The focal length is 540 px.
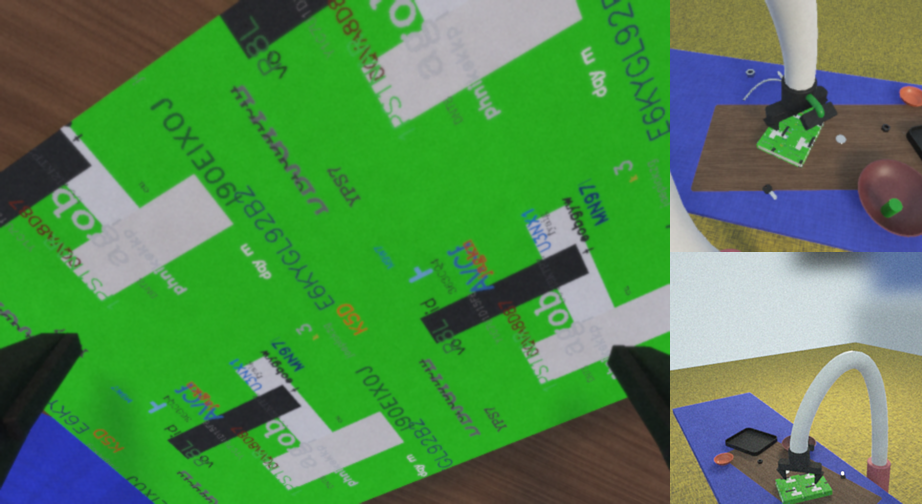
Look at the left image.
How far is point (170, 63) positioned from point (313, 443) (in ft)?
0.31

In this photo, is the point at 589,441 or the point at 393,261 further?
the point at 589,441

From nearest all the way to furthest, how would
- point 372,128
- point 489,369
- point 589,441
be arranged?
point 372,128 < point 489,369 < point 589,441

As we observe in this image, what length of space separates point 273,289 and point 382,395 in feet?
0.13

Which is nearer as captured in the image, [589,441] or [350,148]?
[350,148]

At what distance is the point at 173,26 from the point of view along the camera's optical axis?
10.8 centimetres

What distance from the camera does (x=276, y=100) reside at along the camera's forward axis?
0.317ft

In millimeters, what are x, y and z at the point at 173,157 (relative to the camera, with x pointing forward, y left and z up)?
(102, 30, 17)

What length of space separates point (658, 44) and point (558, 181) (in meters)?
0.03

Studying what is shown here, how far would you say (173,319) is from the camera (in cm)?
11.9

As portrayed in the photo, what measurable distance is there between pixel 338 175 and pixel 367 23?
0.088ft

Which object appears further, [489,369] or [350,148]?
[489,369]

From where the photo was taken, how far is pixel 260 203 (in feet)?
0.35

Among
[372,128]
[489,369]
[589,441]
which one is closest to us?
[372,128]

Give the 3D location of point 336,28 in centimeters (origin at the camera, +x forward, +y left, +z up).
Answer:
(9.1, 0.0, 3.7)

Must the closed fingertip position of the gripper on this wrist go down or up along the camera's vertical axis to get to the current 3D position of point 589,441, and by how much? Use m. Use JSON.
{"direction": "down", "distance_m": 0.038}

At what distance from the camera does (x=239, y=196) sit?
105 millimetres

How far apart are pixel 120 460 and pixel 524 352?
10.5 cm

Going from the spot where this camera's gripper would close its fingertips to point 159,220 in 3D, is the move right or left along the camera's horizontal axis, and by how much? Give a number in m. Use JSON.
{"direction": "left", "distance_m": 0.036}

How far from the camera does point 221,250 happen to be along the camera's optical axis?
0.11 meters

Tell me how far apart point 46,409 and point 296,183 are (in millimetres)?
86

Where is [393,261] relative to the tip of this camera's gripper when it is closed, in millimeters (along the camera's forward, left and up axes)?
(7, -11, 16)

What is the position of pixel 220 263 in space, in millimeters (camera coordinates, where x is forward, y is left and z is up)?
(113, 24, -2)

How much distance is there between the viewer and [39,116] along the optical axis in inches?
4.59

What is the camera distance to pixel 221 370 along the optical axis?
0.415 feet

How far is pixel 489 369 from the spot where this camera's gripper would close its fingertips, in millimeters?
41

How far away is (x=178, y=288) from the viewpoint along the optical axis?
0.12 meters
